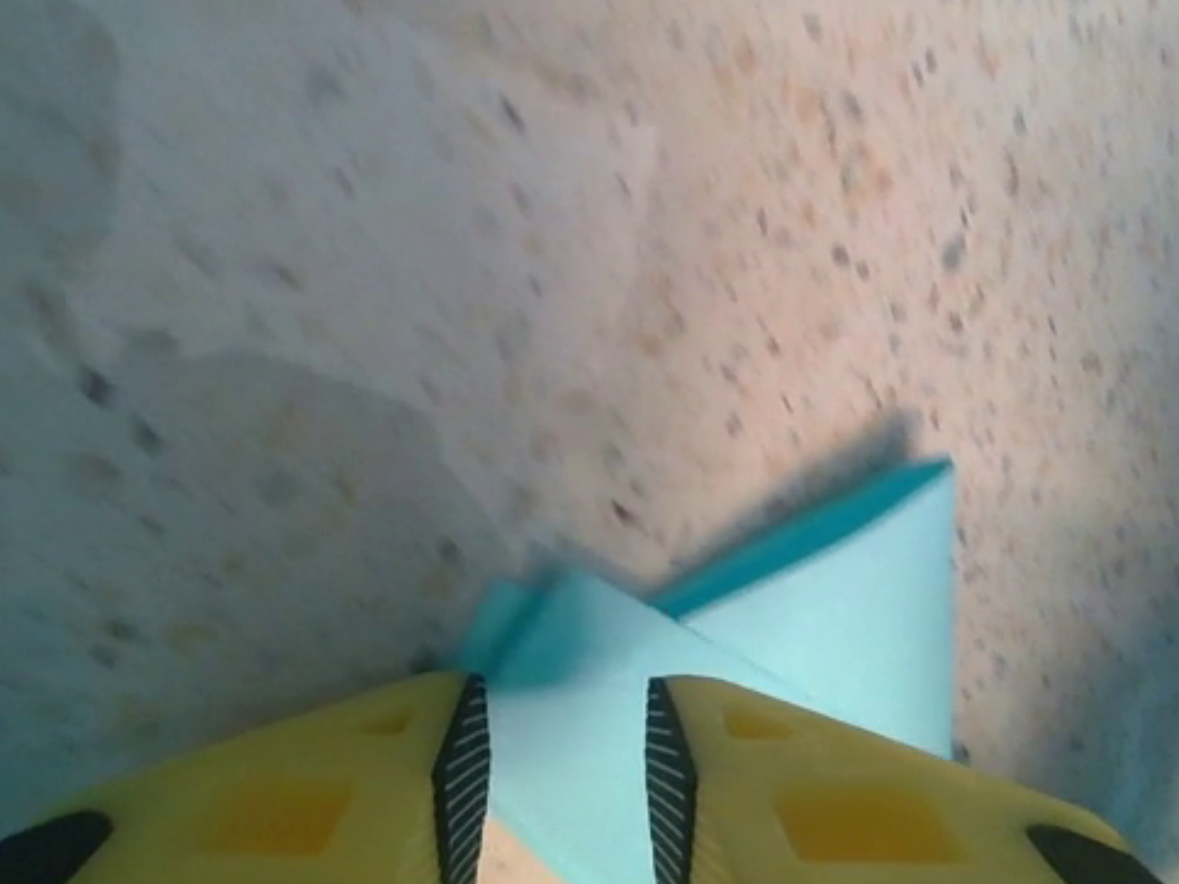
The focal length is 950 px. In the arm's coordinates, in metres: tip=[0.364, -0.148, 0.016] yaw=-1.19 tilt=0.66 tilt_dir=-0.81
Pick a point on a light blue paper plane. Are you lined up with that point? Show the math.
Light blue paper plane: at (827, 614)
Going straight down, the gripper lands at: (529, 686)
Gap right in the picture ≈ 0.041 m
Gap up in the picture ≈ -0.002 m
Picture right, in the arm's axes = (cos(yaw), sin(yaw)) = (cos(-1.19), sin(-1.19)) = (0.372, -0.928)
Picture up, in the arm's axes = (-sin(yaw), cos(yaw)) = (0.928, 0.372)
Move = gap right × picture right + gap up × picture up = 0.041 × (0.372, -0.928) + (-0.002) × (0.928, 0.372) = (0.013, -0.039) m
Goal = tip + move = (0.364, -0.148) + (0.013, -0.039) = (0.377, -0.187) m
Length of the move = √(0.013² + (-0.039)²) = 0.041 m
Lined up (within 0.02 m)? 0.041 ≥ 0.02, so no
